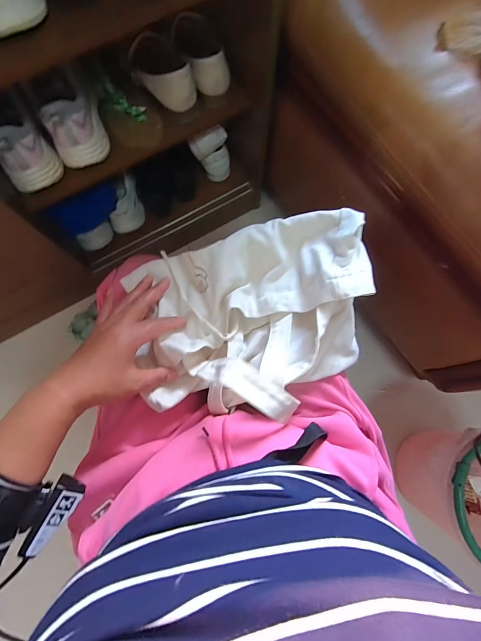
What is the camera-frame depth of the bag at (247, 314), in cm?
38.9
